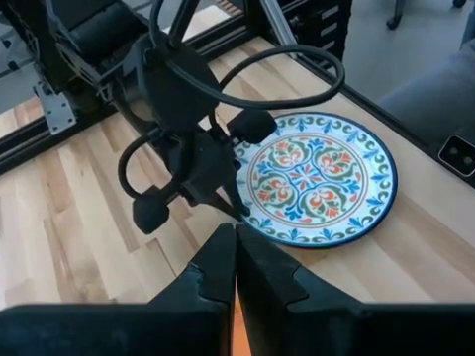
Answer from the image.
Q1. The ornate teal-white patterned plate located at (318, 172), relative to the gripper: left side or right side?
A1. Right.

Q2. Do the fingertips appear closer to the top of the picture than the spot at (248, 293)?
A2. Yes.

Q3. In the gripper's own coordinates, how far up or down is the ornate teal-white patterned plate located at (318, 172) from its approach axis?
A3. 7.7 cm down.

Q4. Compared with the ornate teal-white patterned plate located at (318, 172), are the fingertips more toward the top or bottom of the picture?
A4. Bottom.

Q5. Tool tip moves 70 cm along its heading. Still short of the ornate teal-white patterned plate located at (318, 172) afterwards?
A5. No.

